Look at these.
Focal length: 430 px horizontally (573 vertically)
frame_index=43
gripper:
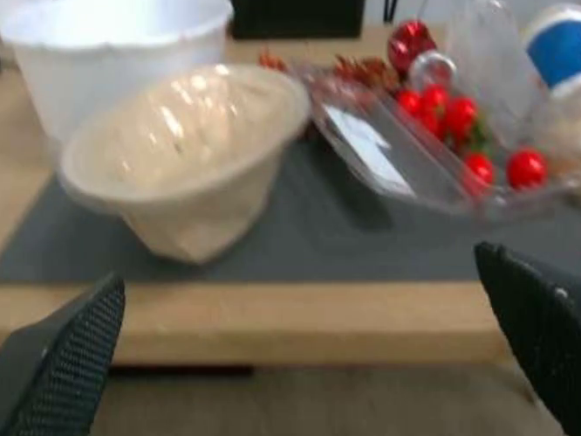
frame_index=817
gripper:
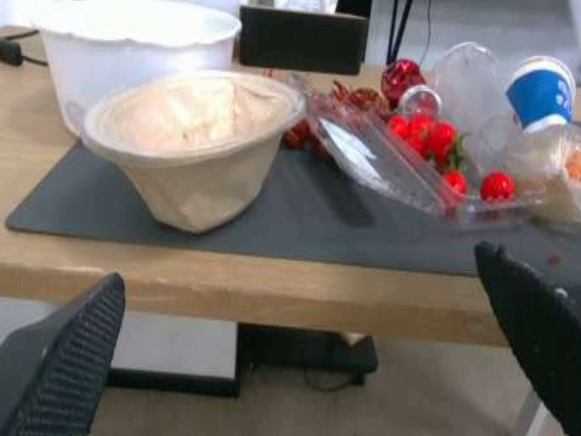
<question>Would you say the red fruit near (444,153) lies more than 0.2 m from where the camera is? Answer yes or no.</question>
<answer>yes</answer>
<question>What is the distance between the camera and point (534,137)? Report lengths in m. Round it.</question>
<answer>0.41 m</answer>
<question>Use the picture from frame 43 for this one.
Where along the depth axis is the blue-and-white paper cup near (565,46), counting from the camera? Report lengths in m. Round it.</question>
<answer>0.44 m</answer>
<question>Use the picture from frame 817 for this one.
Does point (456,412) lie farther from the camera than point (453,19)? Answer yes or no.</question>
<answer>no</answer>
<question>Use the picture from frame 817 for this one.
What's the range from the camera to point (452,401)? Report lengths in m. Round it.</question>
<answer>1.23 m</answer>
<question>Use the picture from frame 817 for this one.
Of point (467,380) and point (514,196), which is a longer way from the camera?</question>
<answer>point (467,380)</answer>
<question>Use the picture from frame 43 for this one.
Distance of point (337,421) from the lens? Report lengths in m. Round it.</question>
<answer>1.05 m</answer>
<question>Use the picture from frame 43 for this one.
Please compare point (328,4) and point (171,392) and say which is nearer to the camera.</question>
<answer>point (328,4)</answer>
